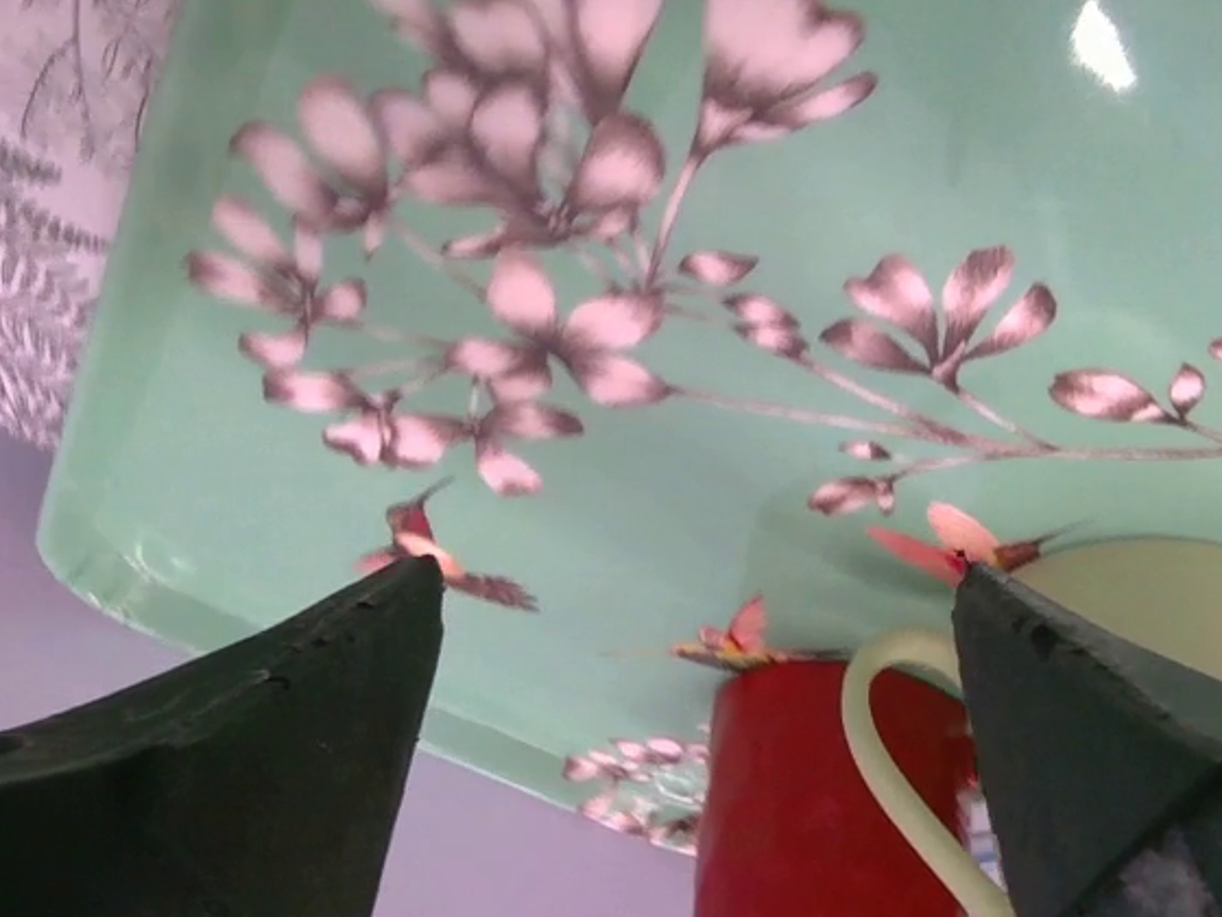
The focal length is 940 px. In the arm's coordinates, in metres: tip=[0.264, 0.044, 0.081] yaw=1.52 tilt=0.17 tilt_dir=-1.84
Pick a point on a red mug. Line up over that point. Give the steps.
Red mug: at (819, 889)
Where the gripper would land: (748, 307)
Error right in the image ≈ 0.034 m
Error up in the image ≈ -0.148 m
Image right, in the arm's axes = (cos(yaw), sin(yaw)) = (cos(1.52), sin(1.52)) = (0.051, 0.999)
Image up, in the arm's axes = (-sin(yaw), cos(yaw)) = (-0.999, 0.051)
Move = error right × image right + error up × image up = 0.034 × (0.051, 0.999) + (-0.148) × (-0.999, 0.051) = (0.150, 0.026) m
Goal = tip + move = (0.264, 0.044) + (0.150, 0.026) = (0.414, 0.070) m
Distance to move = √(0.150² + 0.026²) = 0.152 m
Lined up already (within 0.02 m)? 0.152 ≥ 0.02, so no
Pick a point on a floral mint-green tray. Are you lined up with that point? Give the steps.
Floral mint-green tray: at (697, 249)
Where the gripper would land: (748, 307)
Error right in the image ≈ -0.011 m
Error up in the image ≈ 0.012 m
Image right, in the arm's axes = (cos(yaw), sin(yaw)) = (cos(1.52), sin(1.52)) = (0.051, 0.999)
Image up, in the arm's axes = (-sin(yaw), cos(yaw)) = (-0.999, 0.051)
Move = error right × image right + error up × image up = -0.011 × (0.051, 0.999) + 0.012 × (-0.999, 0.051) = (-0.013, -0.010) m
Goal = tip + move = (0.264, 0.044) + (-0.013, -0.010) = (0.251, 0.034) m
Distance to move = √((-0.013)² + (-0.010)²) = 0.016 m
Lined up (within 0.02 m)? 0.016 < 0.02, so yes
